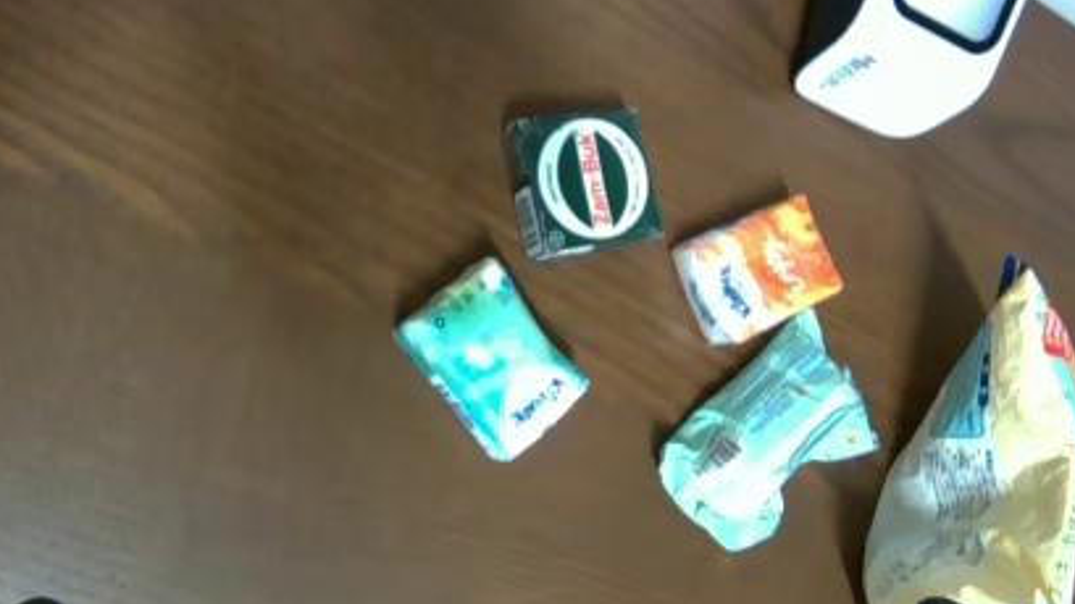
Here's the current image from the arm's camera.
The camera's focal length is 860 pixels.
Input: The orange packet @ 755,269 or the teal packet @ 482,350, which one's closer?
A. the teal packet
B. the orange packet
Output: A
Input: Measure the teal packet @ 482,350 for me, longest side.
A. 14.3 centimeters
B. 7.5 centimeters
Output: B
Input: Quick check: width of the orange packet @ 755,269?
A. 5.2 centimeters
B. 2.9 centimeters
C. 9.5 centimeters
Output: A
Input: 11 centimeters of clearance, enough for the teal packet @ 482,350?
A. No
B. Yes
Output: B
